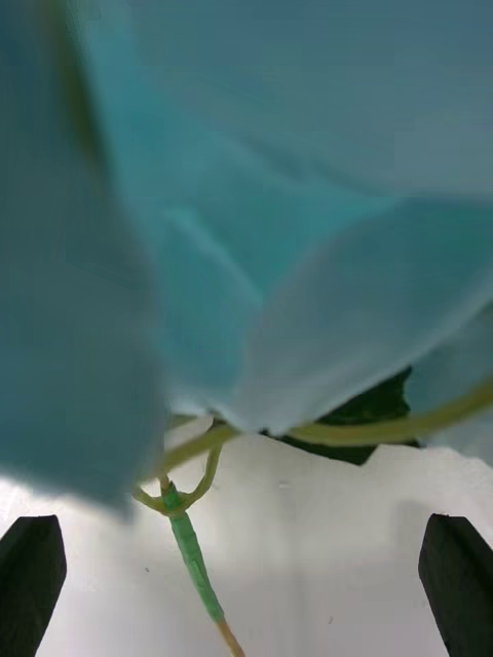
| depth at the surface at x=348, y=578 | 13.4 cm |
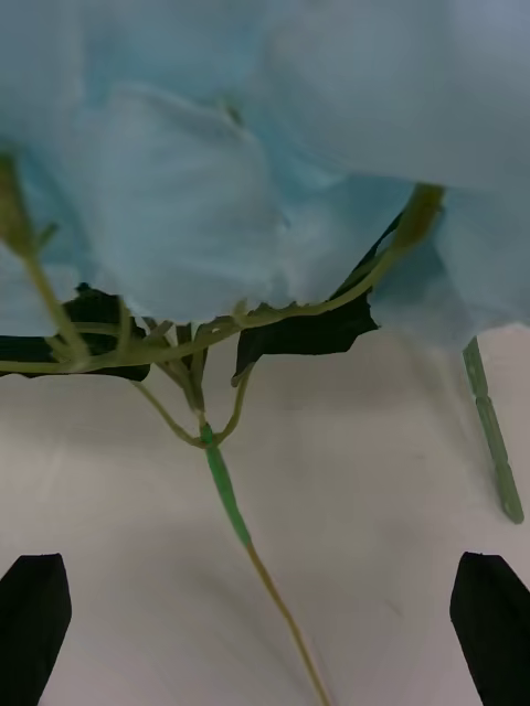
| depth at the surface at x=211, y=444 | 16.1 cm |
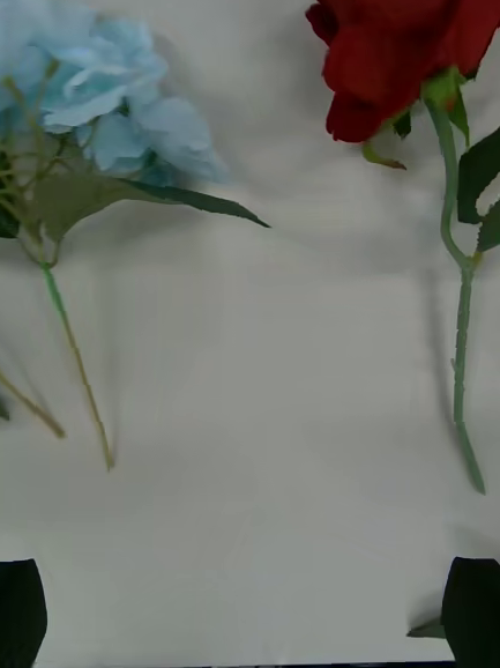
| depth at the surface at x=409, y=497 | 31.2 cm |
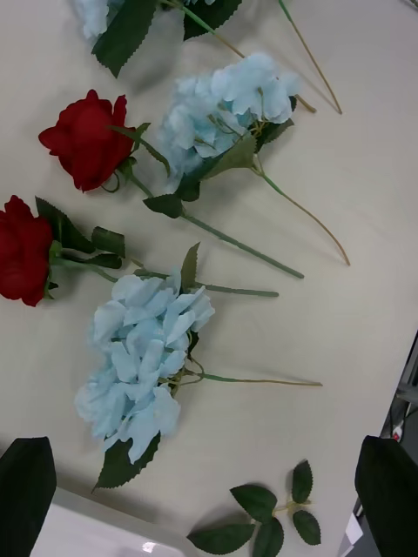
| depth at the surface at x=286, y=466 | 39.6 cm |
